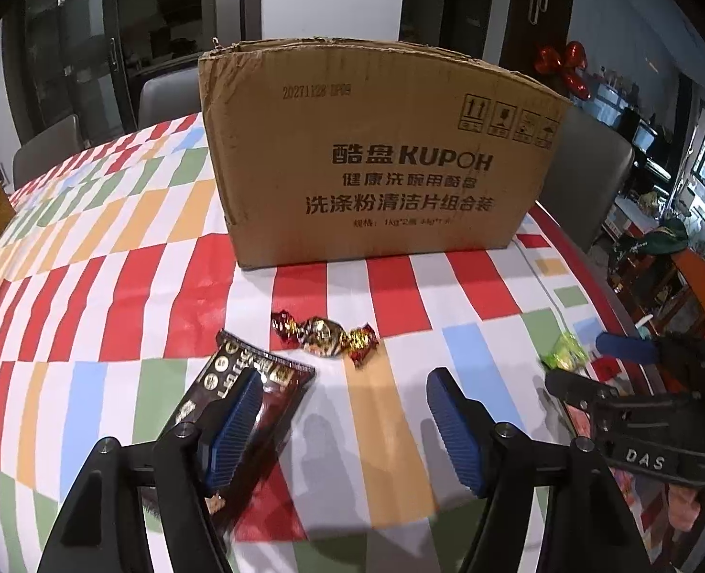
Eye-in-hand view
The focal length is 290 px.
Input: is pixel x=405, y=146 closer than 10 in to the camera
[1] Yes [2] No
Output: 1
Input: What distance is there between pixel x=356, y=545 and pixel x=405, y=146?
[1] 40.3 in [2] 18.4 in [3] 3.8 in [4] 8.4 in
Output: 4
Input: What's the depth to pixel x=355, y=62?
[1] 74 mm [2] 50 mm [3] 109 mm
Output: 3
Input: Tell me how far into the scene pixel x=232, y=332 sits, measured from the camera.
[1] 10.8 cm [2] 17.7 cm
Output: 2
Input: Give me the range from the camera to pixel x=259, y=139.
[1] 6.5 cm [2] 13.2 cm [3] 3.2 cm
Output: 2
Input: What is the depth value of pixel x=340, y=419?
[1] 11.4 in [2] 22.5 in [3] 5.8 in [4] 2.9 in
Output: 3
